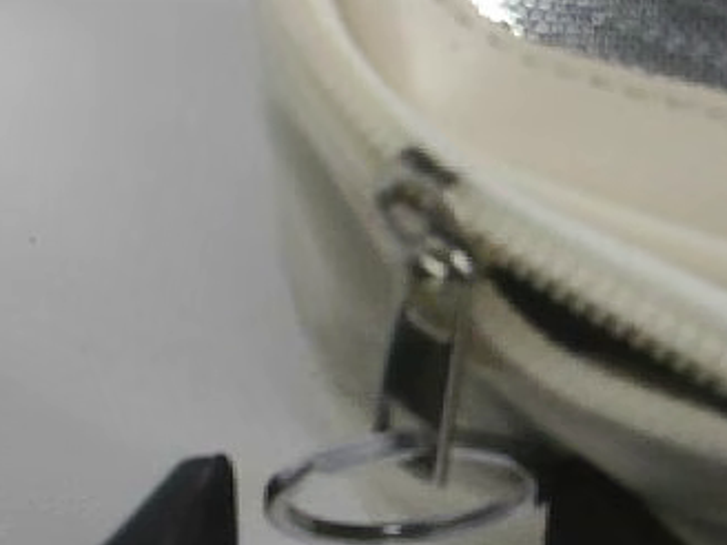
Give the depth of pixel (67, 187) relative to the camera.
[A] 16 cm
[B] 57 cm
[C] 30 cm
C
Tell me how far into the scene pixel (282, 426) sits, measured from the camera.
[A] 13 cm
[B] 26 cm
B
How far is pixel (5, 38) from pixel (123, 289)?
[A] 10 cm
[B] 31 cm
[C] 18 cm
A
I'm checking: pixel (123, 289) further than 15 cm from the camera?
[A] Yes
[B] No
A
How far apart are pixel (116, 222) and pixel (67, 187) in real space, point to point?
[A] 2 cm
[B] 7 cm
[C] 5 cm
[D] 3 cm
A
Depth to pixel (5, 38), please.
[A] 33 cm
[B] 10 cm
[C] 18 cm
A
